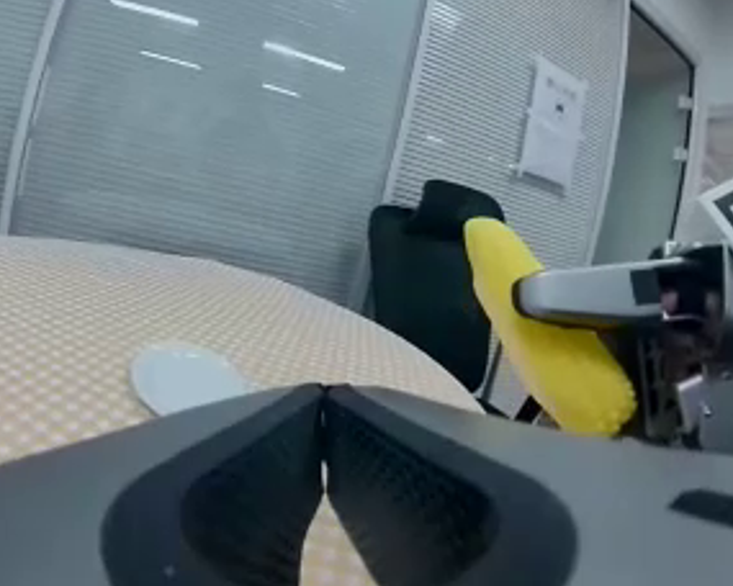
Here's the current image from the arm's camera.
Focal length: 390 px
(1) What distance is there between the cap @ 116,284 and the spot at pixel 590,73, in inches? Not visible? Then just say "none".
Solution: none
